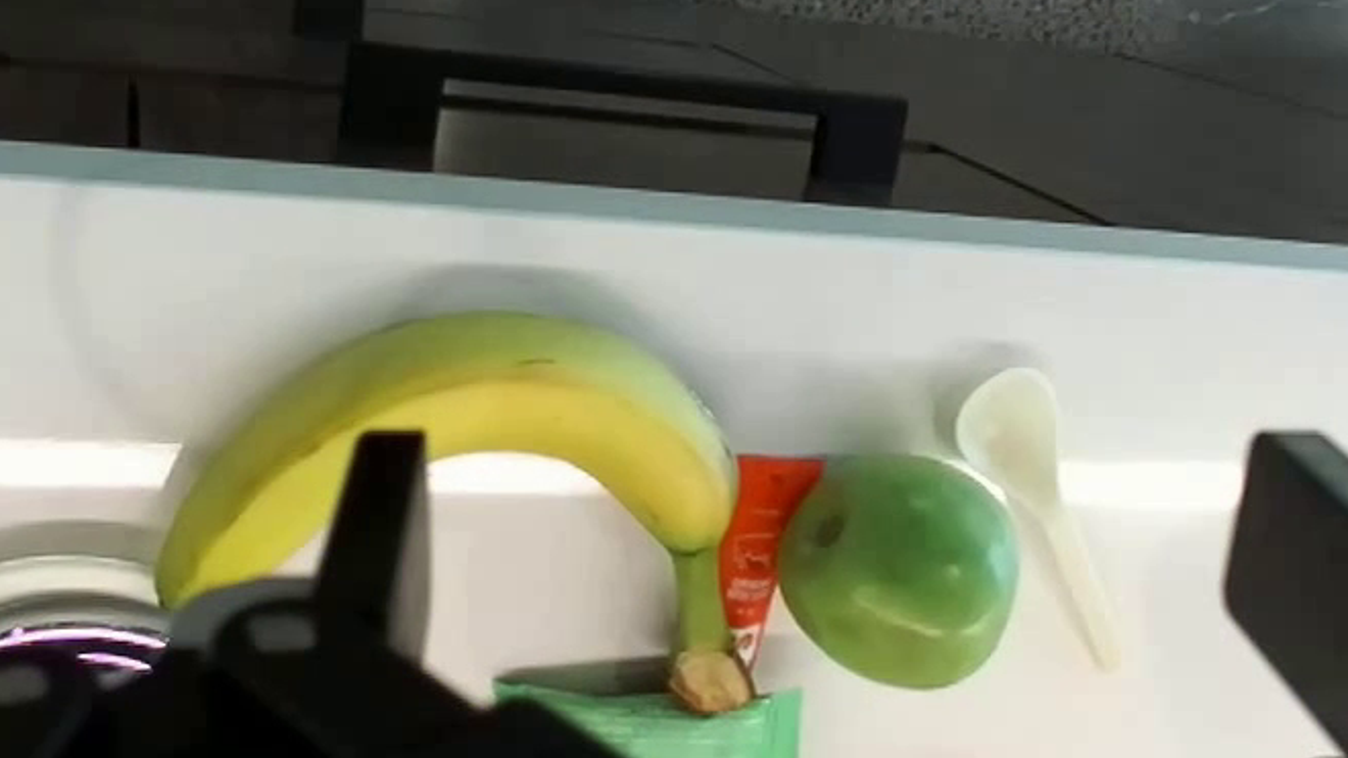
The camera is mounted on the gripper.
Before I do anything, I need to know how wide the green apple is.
about 7.1 centimetres
